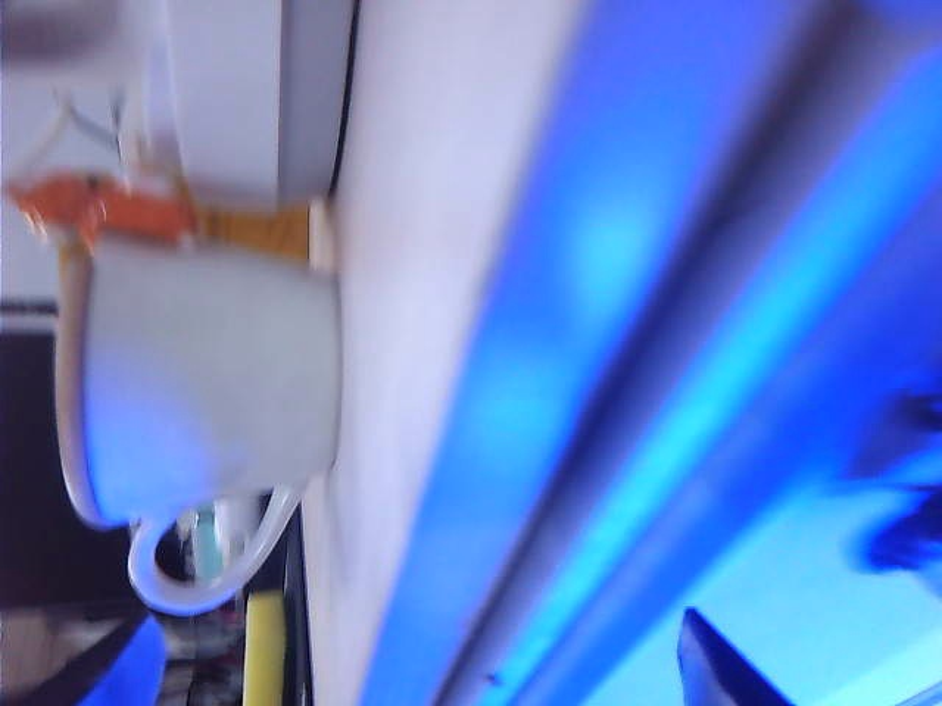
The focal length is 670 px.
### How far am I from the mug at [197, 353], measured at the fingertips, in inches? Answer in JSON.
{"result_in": 6}

